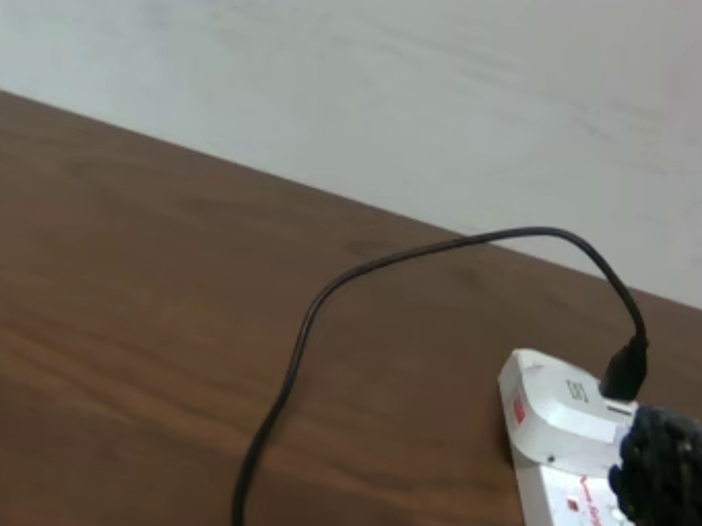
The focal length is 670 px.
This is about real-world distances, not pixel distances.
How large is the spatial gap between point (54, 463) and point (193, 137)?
0.400 metres

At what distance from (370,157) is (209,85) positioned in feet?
0.530

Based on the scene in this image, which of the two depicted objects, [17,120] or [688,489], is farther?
[17,120]

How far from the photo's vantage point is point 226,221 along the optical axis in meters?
0.513

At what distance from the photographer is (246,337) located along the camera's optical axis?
0.401 metres

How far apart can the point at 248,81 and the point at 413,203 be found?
0.618 feet

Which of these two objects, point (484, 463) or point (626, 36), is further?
point (626, 36)

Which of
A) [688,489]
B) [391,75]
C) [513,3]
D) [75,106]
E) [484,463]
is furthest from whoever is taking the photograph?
[75,106]

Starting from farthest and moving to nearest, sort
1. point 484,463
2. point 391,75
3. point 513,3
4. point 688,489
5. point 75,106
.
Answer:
point 75,106
point 391,75
point 513,3
point 484,463
point 688,489

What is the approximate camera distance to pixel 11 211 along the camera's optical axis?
0.435m

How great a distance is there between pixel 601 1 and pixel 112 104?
1.415 ft

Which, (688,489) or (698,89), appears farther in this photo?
(698,89)

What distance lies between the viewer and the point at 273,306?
0.436m

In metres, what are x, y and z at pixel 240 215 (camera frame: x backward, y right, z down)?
(-0.530, -0.089, -0.038)

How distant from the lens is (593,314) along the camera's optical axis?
0.559 m

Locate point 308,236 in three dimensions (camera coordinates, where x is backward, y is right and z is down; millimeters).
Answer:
(-532, -35, -22)

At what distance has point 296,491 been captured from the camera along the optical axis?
12.40 inches

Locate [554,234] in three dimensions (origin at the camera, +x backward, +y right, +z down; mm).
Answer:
(-608, 174, -26)

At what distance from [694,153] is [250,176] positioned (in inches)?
14.65

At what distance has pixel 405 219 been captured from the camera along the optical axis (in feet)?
2.012

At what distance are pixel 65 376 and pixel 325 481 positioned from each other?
0.140 metres

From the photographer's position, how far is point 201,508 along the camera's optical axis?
0.290 metres

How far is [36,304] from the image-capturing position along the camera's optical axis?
1.201ft
